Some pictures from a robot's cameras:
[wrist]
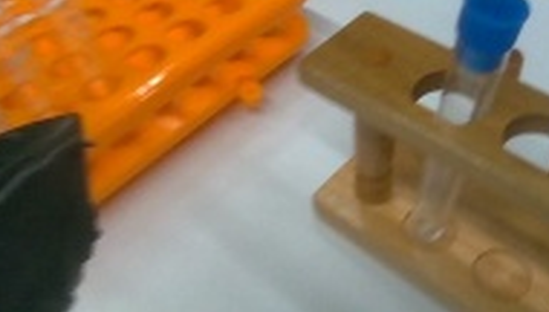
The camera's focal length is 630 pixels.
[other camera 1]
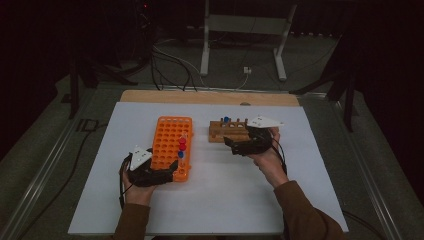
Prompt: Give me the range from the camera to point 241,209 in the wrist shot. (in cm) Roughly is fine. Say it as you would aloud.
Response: Twenty-seven centimetres

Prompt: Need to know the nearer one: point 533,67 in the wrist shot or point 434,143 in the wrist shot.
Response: Point 434,143 in the wrist shot

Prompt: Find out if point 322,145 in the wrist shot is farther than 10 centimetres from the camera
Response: Yes

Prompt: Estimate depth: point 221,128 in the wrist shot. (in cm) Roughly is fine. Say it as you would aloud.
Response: Thirty centimetres

